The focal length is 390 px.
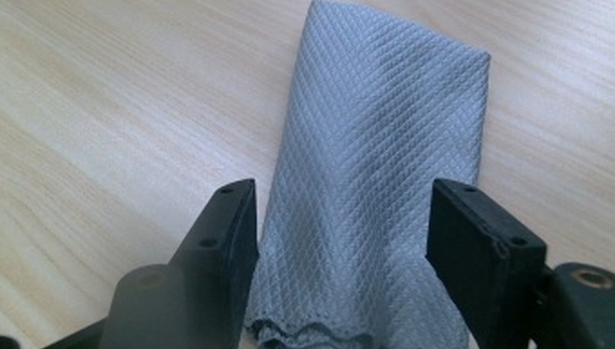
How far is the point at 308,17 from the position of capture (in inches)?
6.47

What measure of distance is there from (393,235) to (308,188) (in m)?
0.032

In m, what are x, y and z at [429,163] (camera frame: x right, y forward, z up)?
(0.044, 0.141, 0.004)

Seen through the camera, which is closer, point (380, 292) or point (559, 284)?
point (559, 284)

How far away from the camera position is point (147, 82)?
16.1cm

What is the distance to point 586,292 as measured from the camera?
0.060 meters

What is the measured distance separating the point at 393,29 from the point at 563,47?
0.305 feet

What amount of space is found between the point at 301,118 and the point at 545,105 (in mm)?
109

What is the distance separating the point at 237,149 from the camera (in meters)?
0.148

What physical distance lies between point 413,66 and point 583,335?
0.118 m

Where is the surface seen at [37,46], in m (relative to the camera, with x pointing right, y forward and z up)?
(-0.115, 0.168, 0.055)

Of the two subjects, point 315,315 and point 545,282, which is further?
point 315,315

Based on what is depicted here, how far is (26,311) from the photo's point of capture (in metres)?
0.116

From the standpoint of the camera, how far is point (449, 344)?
0.110 metres

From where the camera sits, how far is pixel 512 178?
0.487 ft

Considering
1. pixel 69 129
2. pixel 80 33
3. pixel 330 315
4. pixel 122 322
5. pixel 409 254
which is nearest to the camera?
pixel 122 322

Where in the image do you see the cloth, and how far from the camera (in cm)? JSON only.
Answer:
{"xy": [378, 123], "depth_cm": 13.6}

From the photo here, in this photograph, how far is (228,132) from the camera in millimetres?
151
